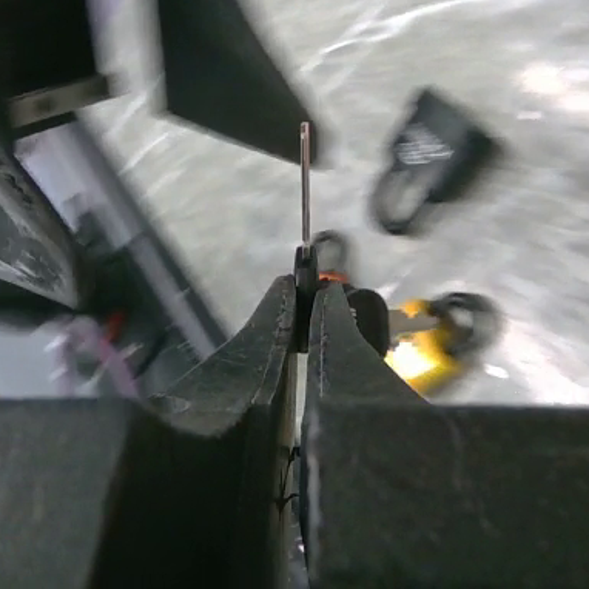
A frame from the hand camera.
Operator: Would a ruler show the black padlock at (440, 150) as wider than 4 cm? Return a boolean.
Robot: true
Operator: How far from the camera would you say the black padlock at (440, 150) is in centimetres? Round it.
Robot: 34 cm
